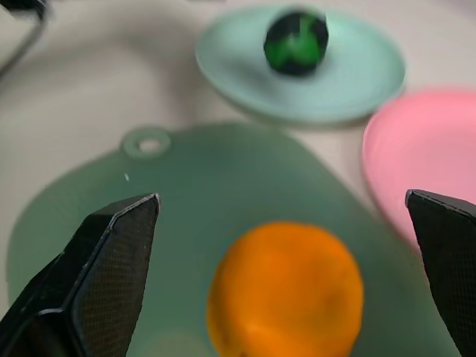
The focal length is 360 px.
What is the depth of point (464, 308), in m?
0.075
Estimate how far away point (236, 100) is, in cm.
30.5
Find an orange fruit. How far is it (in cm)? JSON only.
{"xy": [286, 330], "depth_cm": 13.6}
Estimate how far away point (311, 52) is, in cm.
31.5
